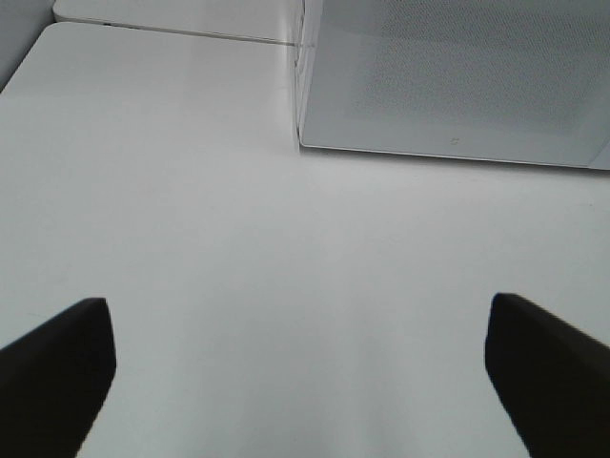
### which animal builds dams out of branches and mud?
the beaver

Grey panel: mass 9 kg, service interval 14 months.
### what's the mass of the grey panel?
9 kg

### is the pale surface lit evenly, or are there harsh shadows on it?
fairly even, soft light

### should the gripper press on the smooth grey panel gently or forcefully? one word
gently

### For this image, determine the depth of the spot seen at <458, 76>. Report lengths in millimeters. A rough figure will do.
About 463 millimeters.

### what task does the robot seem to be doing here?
Hard to tell, the open gripper is just facing a pale surface with a grey panel and isn't holding anything.

